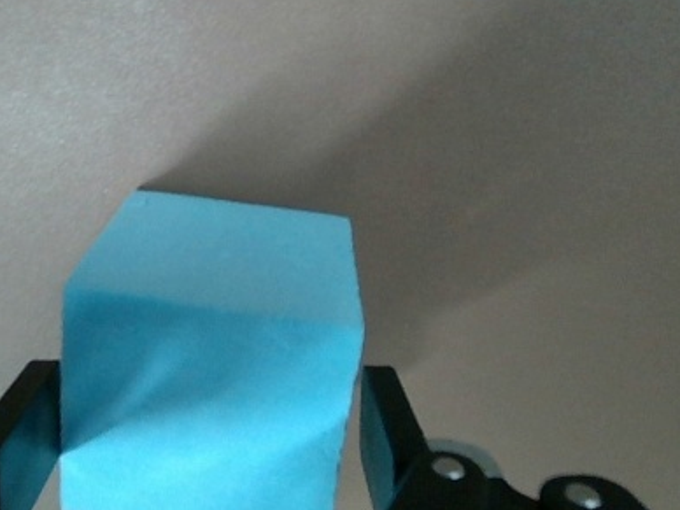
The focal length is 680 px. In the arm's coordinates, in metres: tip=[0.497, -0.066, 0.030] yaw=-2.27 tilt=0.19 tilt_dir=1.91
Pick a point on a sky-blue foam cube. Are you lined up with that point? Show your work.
Sky-blue foam cube: pixel (214, 368)
Where the gripper would land: (211, 413)
Gap right in the picture ≈ 0.005 m
Gap up in the picture ≈ 0.025 m
Picture right, in the arm's axes = (cos(yaw), sin(yaw)) = (cos(-2.27), sin(-2.27)) = (-0.644, -0.765)
Picture up, in the arm's axes = (-sin(yaw), cos(yaw)) = (0.765, -0.644)
Move = gap right × picture right + gap up × picture up = 0.005 × (-0.644, -0.765) + 0.025 × (0.765, -0.644) = (0.016, -0.020) m
New position = tip + move = (0.497, -0.066) + (0.016, -0.020) = (0.513, -0.086) m
Distance to move = √(0.016² + (-0.020)²) = 0.026 m
Lined up (within 0.02 m)? 0.026 ≥ 0.02, so no
